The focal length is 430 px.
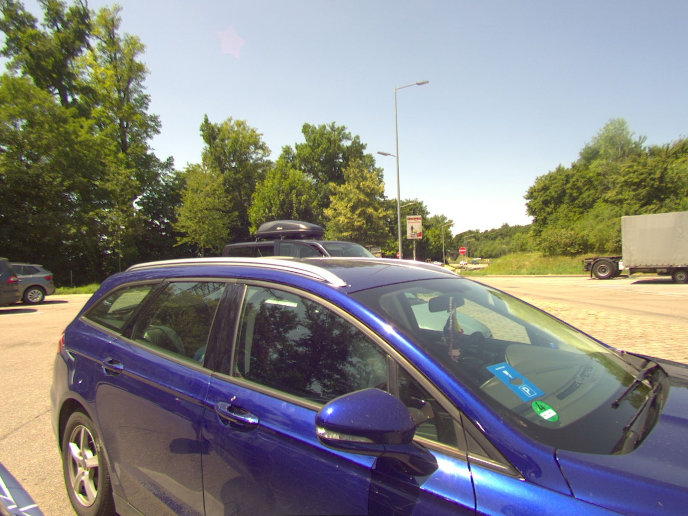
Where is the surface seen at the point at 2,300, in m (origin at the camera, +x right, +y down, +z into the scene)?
(-10.39, 1.26, 12.81)

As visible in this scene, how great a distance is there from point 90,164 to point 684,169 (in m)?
46.2

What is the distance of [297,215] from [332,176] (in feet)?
125

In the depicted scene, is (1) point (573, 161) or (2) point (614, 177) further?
(1) point (573, 161)

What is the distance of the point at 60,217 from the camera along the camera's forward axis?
2437 cm

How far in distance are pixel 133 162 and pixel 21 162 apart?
357 inches

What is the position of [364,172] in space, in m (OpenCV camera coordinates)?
(1.18, -4.86, 25.14)

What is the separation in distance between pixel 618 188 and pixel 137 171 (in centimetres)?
4151

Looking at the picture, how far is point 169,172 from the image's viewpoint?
42.5 meters

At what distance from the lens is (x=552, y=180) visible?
156ft

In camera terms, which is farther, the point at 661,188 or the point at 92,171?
the point at 661,188

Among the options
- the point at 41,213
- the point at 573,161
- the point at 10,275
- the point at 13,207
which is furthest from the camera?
the point at 573,161

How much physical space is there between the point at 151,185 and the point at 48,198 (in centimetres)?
1288

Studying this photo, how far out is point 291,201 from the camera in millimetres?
34683

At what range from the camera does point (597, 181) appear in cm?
4718

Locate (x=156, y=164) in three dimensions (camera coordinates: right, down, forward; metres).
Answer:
(-18.73, -9.07, 42.43)

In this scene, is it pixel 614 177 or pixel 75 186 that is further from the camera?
pixel 614 177

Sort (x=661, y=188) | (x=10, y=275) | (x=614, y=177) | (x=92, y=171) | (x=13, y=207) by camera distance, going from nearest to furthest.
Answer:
(x=10, y=275) → (x=13, y=207) → (x=92, y=171) → (x=661, y=188) → (x=614, y=177)

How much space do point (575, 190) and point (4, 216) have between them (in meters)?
49.1

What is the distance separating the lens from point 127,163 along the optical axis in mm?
34502

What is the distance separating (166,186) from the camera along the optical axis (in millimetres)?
39334

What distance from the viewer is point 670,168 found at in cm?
3522

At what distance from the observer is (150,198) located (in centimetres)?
3809
